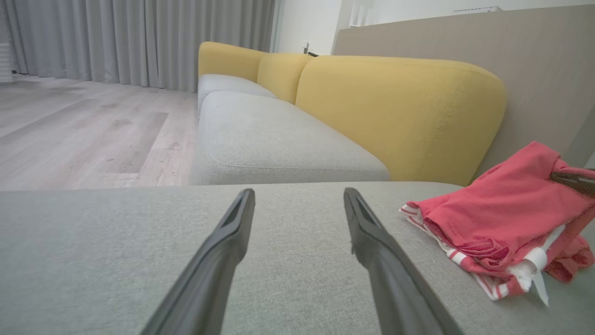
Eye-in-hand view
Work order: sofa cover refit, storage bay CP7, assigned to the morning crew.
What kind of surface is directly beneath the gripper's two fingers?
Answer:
A grey upholstered seat
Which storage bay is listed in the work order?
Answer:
Bay CP7
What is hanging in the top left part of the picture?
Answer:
It is a grey curtain.
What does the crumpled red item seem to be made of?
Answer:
It seems to be made of fabric.
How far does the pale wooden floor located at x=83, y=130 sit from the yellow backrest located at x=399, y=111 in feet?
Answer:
about 5.7 feet
